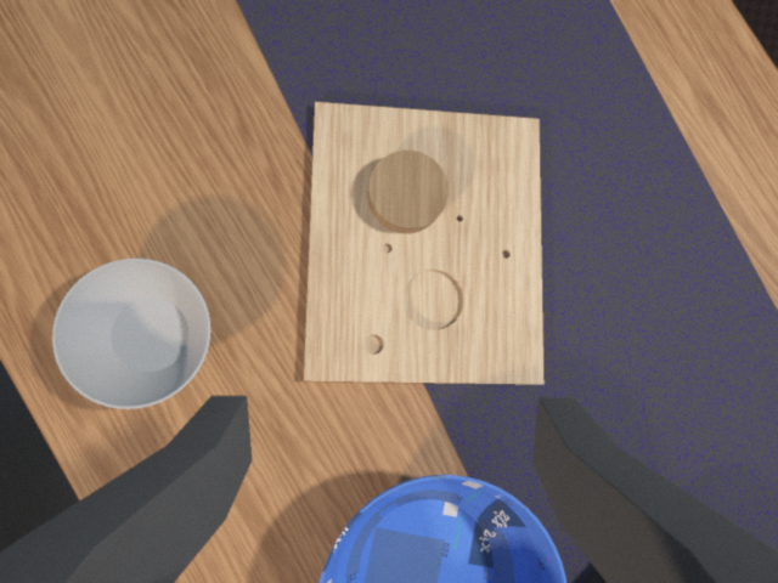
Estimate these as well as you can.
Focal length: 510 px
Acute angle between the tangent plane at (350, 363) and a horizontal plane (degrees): 0
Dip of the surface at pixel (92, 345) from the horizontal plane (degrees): 53
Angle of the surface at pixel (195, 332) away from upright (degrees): 38
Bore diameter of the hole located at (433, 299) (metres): 0.042
